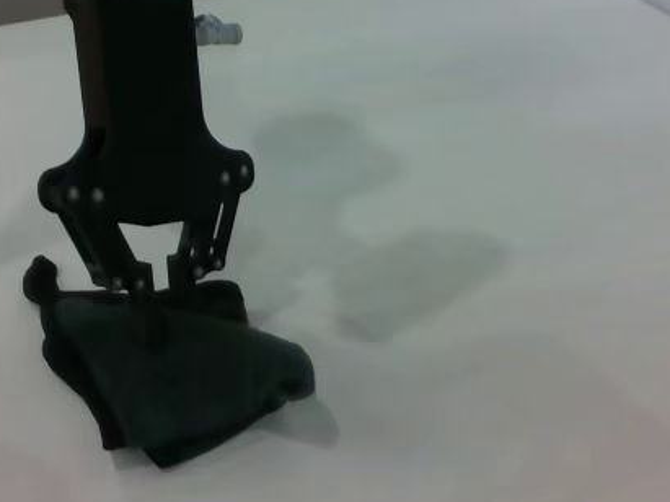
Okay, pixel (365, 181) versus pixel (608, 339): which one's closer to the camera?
Pixel (608, 339).
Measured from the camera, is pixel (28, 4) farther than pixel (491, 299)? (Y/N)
Y.
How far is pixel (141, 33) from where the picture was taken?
34.7 centimetres.
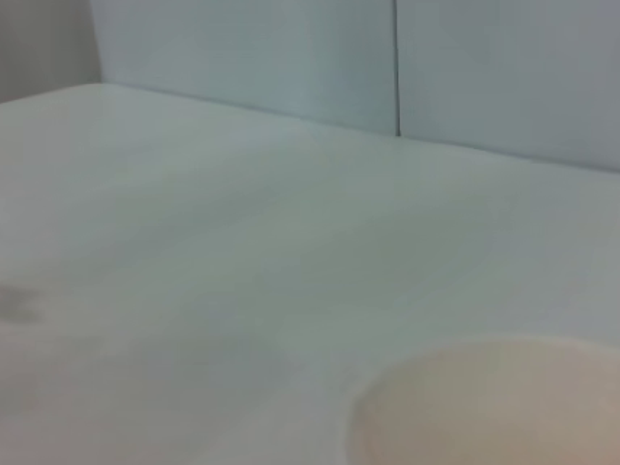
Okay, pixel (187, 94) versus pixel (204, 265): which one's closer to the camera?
Pixel (204, 265).
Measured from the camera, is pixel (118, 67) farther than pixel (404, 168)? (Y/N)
Y.
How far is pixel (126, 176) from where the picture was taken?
62.1 centimetres.
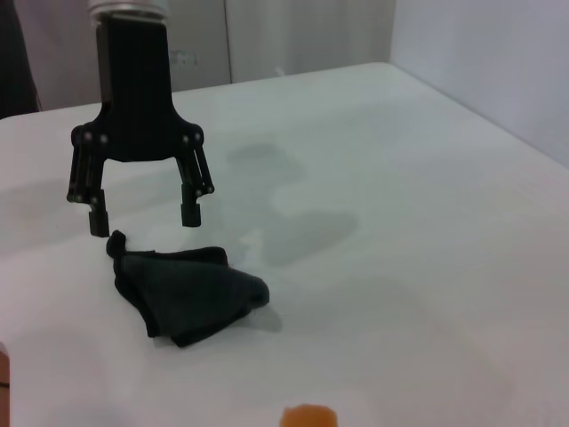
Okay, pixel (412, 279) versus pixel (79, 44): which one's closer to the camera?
Pixel (412, 279).
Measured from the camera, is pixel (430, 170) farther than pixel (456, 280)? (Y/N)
Y.
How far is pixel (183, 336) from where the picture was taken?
39.7 centimetres.
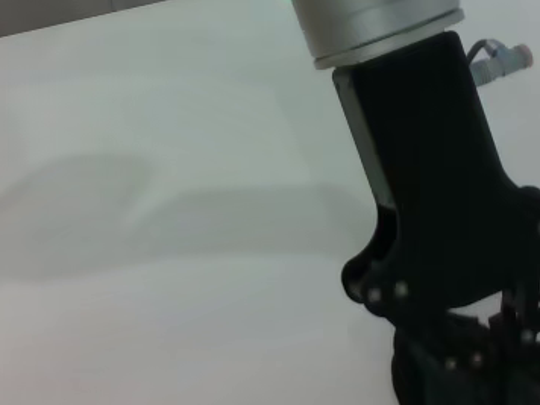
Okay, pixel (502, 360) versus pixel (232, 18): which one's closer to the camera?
Pixel (502, 360).
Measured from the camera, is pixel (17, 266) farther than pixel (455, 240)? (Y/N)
Y.
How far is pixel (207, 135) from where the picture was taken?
60.2 centimetres.
